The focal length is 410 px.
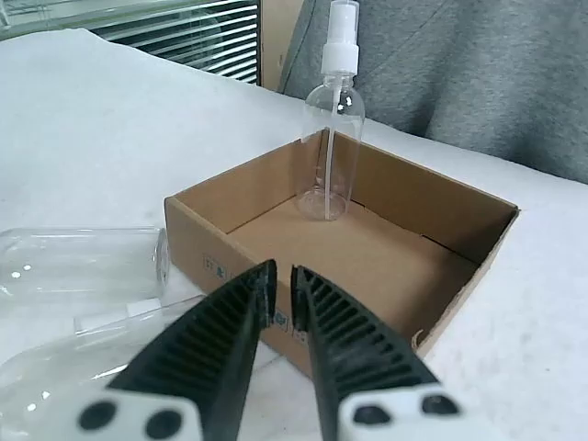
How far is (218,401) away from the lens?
0.271 feet

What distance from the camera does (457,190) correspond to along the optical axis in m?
0.272

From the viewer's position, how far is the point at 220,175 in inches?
10.38

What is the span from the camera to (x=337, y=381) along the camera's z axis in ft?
0.282

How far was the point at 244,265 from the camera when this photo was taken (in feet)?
0.678

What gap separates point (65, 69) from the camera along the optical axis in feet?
1.713

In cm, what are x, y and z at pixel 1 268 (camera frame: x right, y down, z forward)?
(-18.6, 3.0, 25.5)

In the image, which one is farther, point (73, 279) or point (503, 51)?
point (503, 51)

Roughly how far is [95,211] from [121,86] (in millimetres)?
248

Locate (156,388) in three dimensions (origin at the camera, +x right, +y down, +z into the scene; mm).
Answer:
(-29, 33, 82)

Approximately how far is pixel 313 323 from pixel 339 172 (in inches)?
7.99

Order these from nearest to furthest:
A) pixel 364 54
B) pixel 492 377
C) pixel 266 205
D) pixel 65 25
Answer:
pixel 492 377 → pixel 266 205 → pixel 364 54 → pixel 65 25

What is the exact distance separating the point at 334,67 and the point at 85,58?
1.493ft

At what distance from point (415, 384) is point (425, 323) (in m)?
0.174

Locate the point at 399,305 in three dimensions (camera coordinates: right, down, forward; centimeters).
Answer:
(5.9, 5.3, 25.8)

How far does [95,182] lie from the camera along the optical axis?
0.338 m

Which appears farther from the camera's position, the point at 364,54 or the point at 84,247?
the point at 364,54

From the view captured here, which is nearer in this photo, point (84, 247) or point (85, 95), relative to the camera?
point (84, 247)

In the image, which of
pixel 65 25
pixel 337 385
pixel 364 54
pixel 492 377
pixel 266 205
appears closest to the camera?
pixel 337 385

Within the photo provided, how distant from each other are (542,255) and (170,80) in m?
0.456

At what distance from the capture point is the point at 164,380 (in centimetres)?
8.4

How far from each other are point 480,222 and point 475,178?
0.135 metres

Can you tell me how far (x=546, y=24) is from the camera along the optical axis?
0.343 meters
